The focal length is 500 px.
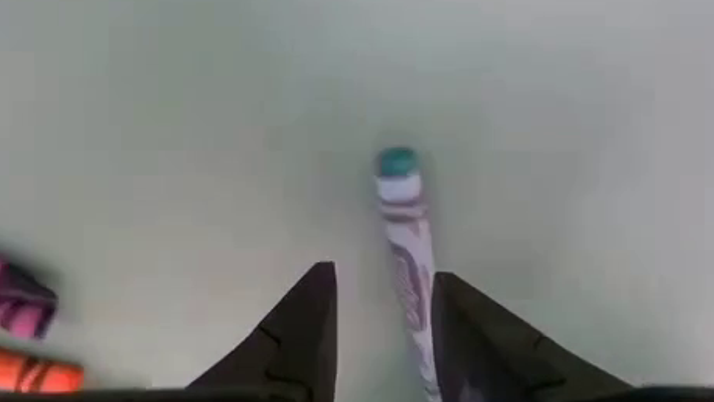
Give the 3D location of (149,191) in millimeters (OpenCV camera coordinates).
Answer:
(-45, -2, 108)

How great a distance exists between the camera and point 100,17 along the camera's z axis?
0.089 m

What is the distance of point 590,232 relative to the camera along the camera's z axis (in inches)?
5.07

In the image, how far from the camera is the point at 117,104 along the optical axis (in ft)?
0.321

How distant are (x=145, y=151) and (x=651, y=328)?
0.481 feet

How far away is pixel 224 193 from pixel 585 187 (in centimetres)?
8.4

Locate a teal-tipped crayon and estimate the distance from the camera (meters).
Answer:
(404, 238), 0.117 meters

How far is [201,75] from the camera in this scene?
9.7 cm

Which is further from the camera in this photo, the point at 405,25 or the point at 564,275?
the point at 564,275

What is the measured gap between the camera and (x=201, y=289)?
0.406 ft

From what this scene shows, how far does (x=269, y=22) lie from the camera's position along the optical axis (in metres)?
0.094

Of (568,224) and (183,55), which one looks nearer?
(183,55)

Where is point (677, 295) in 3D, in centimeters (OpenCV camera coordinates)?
(9.0, 2.7, 14.4)

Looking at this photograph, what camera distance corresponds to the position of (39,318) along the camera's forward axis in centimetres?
11.6

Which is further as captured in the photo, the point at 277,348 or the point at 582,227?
the point at 582,227

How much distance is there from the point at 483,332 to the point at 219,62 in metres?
0.068

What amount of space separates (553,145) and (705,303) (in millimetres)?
77

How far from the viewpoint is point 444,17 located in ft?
0.319
